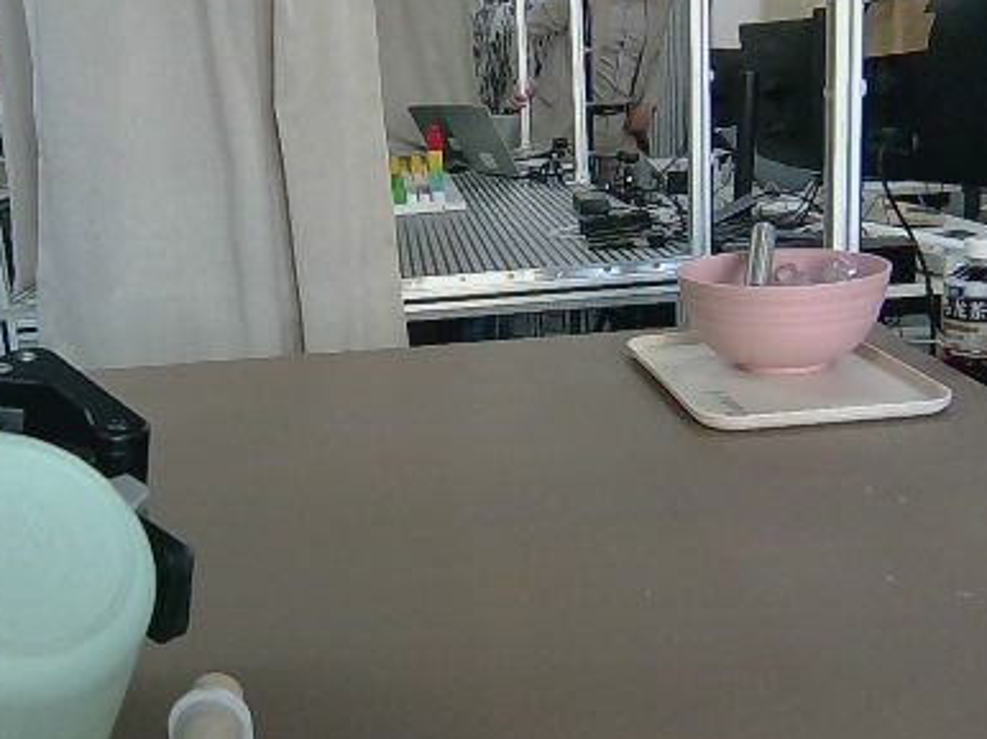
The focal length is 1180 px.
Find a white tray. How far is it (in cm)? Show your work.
Position in the image: (868, 382)
Opposite edges: (656, 376), (949, 397)
Apparent size = √((949 − 656)² + (397 − 376)²) = 294 px
Physical size ≈ 24.8 cm
Distance from the camera = focal length × physical size / apparent size = 1180 × 24.8 / 294 = 99.5 cm
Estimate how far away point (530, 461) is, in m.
0.957
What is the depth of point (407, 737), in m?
0.580
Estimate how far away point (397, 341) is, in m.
1.964
